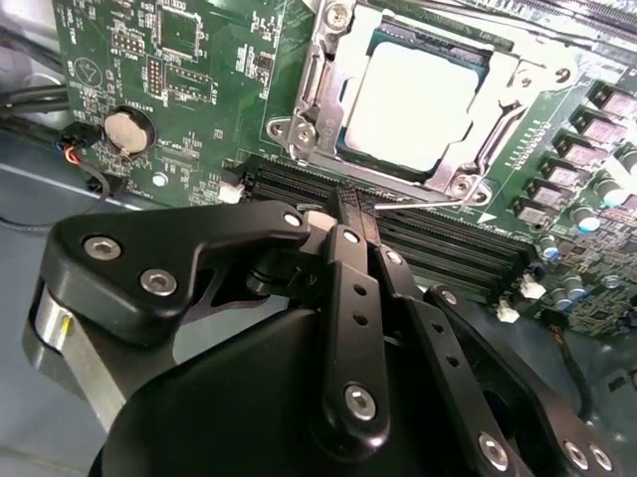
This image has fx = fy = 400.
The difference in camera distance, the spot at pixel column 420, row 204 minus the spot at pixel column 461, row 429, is twelve centimetres.
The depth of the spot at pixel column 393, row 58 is fourteen centimetres.
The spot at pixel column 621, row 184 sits sixteen centimetres from the camera.
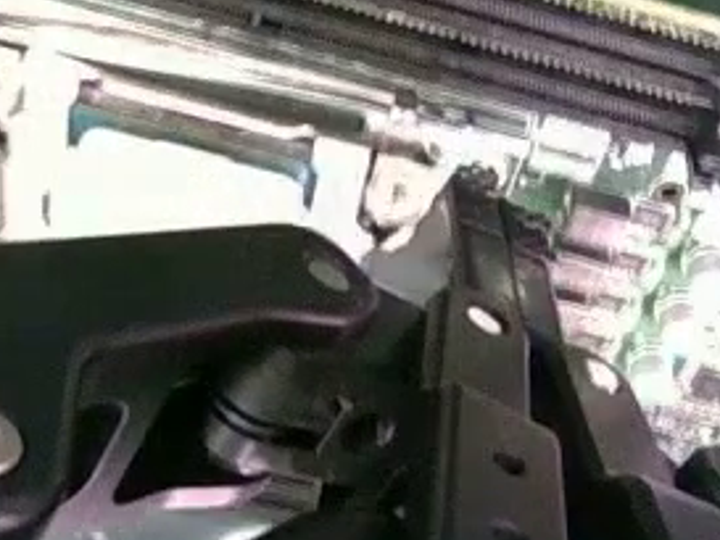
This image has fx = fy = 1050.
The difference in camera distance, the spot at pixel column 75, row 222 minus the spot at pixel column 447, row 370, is nine centimetres.
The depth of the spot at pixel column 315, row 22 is sixteen centimetres.
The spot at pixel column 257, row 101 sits seventeen centimetres from the camera.
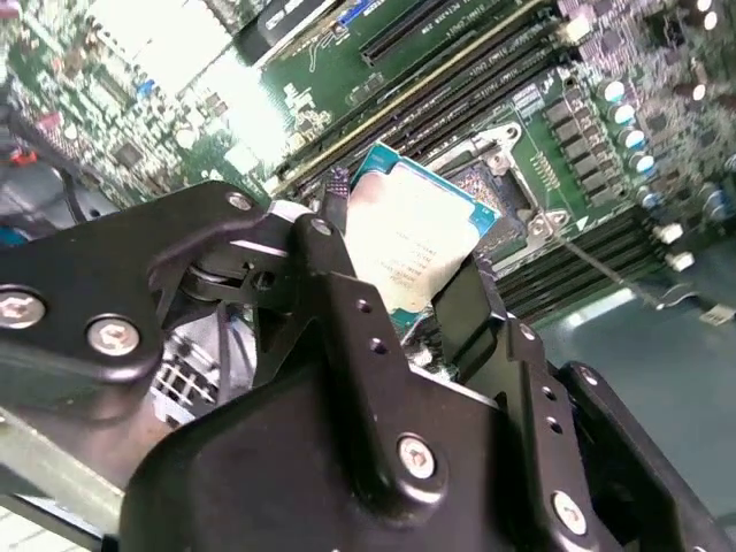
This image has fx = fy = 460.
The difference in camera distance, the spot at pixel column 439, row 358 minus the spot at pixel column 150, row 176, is five centimetres.
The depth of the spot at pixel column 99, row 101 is twenty-two centimetres.
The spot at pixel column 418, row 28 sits nineteen centimetres from the camera.
